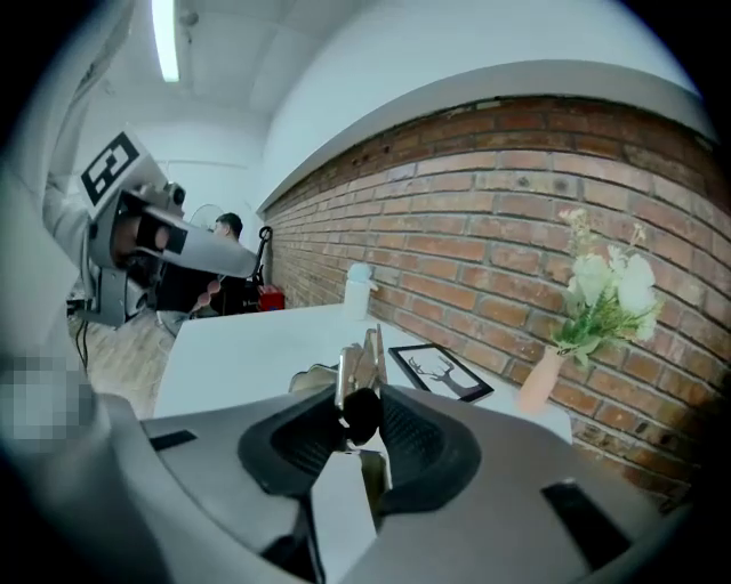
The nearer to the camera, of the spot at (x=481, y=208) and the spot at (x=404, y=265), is the spot at (x=481, y=208).
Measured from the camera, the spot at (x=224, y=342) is 32.6 cm away.
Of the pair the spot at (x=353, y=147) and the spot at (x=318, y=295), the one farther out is the spot at (x=318, y=295).
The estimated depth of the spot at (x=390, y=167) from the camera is 52.2 cm.
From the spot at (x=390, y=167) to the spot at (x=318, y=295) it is 73.6 cm.
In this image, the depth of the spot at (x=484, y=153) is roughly 29.9 cm.
